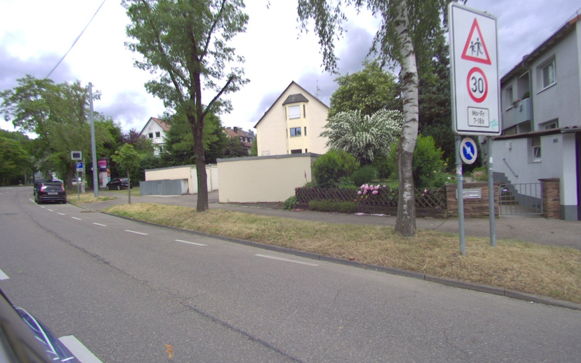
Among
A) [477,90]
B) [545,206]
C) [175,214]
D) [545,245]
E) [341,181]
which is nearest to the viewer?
[477,90]

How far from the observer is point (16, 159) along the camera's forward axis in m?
74.9

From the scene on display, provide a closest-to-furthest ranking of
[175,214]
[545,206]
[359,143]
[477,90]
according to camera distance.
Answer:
[477,90] → [545,206] → [175,214] → [359,143]

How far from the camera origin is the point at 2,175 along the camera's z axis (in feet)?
248

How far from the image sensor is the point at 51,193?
22300mm

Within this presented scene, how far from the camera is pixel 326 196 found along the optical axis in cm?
1253

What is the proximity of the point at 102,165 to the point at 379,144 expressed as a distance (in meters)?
37.8

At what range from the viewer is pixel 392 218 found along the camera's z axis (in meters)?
9.63

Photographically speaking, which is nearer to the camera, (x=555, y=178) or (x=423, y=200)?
(x=555, y=178)

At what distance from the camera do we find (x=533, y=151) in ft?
33.2

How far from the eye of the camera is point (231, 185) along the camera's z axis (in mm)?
17219

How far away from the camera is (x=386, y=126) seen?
17.0 meters

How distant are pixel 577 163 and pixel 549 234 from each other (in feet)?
8.93

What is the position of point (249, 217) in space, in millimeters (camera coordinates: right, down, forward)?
(-1398, 1193, 10286)

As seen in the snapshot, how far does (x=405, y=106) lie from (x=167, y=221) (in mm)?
8694

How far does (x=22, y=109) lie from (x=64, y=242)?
1306 inches

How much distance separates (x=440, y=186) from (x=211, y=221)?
7.99 metres

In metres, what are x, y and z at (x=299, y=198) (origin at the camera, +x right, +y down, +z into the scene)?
(0.36, 0.69, 13.00)

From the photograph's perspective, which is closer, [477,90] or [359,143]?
[477,90]

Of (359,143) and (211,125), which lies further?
(359,143)

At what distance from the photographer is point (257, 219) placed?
9955mm

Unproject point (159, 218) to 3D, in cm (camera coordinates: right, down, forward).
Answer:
(-510, 141, 1175)

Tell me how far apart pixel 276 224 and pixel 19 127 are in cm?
4174
